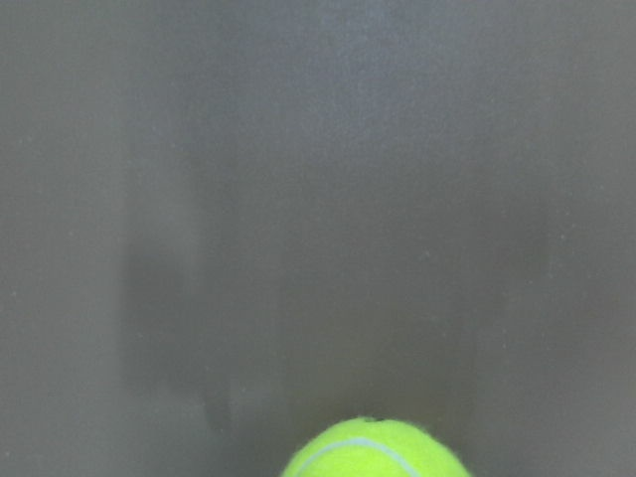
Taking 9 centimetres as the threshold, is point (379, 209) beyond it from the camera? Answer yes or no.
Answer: yes
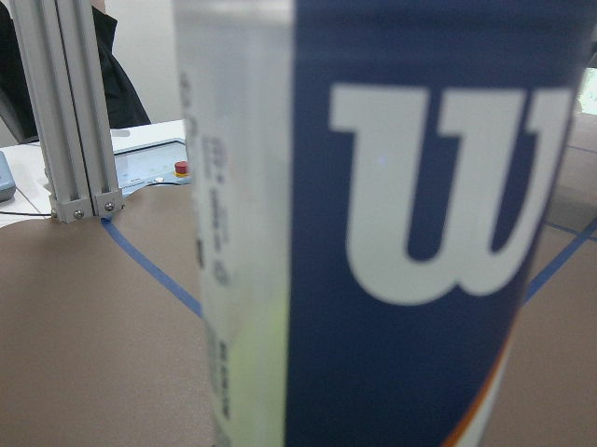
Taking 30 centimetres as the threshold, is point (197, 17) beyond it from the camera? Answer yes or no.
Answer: no
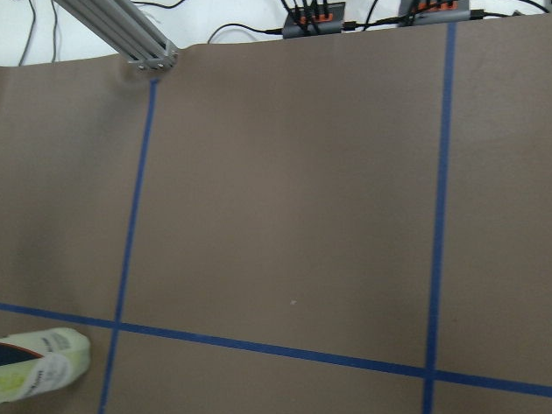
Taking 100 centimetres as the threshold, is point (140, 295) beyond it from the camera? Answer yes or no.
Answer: no
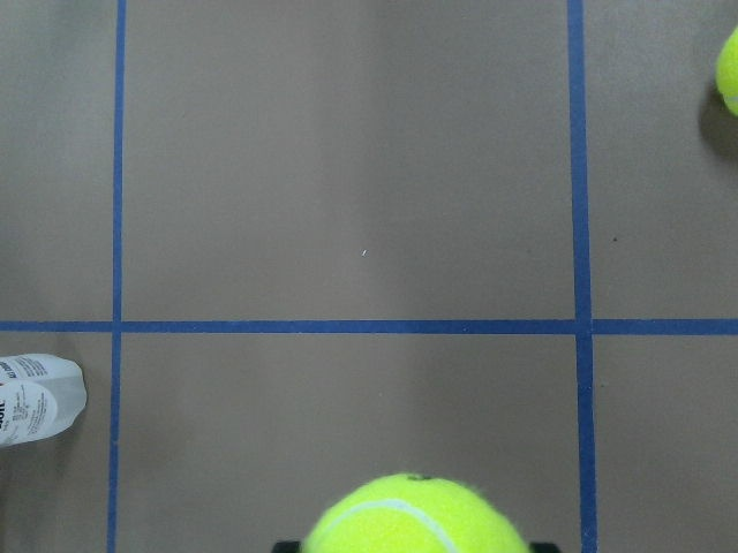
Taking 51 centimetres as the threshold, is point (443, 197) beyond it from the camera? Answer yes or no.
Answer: no
